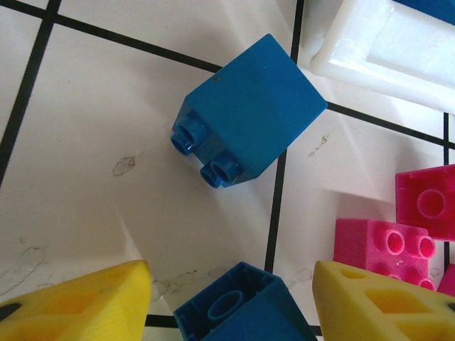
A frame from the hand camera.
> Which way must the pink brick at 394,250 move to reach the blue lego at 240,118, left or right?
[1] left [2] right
[1]
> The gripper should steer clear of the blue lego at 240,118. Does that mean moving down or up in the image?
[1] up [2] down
[2]
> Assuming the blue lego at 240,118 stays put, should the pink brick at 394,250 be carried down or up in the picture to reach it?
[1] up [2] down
[1]
